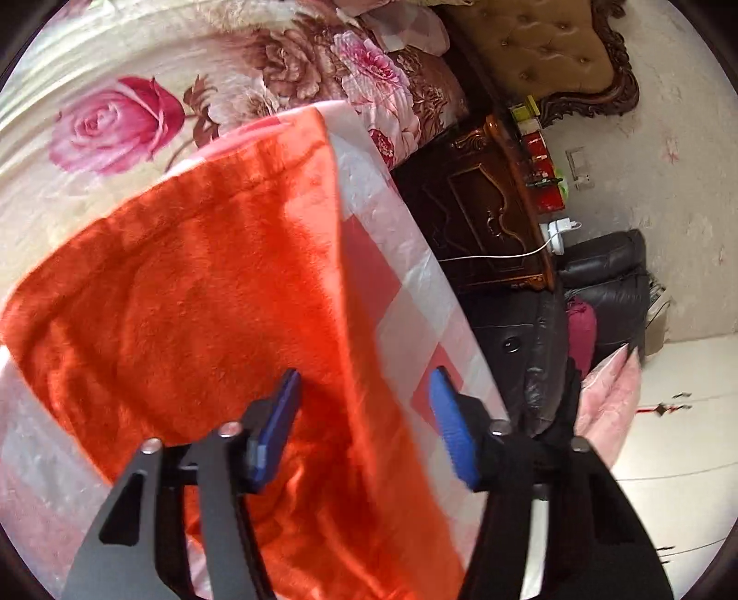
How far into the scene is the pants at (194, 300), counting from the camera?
0.102 metres
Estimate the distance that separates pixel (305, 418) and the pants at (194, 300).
0.073 metres
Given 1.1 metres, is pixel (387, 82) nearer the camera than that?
yes
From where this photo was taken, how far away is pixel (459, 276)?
0.952 metres
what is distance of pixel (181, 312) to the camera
0.098 metres
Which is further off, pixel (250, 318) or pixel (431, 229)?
pixel (431, 229)
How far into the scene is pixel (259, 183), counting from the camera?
0.122 metres
